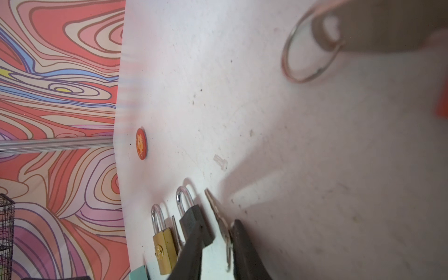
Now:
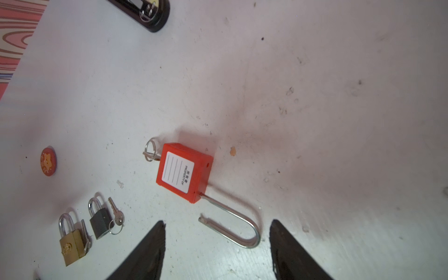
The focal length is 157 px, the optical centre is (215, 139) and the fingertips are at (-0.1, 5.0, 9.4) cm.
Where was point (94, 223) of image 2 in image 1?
[184, 228]
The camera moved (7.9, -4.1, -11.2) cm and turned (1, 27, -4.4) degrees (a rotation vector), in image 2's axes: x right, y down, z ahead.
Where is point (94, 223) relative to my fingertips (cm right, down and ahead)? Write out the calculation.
Match in image 1: (184, 228)
Lens distortion: small
Without the rotation = (184, 228) rotated by (-1, -27, 4.4) degrees = (81, 249)
Parallax in y = 249 − 223 = 26 px
Pixels from centre = 249 − 139 = 110 px
Depth = (focal length × move down − pixels from centre × move ahead) / parallax = (157 × (-4.1) − 110 × (-11.2)) / 26 = (-643.7 − (-1232)) / 26 = 588.3 / 26 = 22.6 cm
Right of the camera ≈ -17.4 cm
Down from the camera ≈ 11.4 cm
Offset = (right, down, depth) − fingertips = (-17.4, 11.4, 22.6) − (-0.1, 5.0, 9.4) = (-17.3, 6.4, 13.2) cm
Between the fingers? no
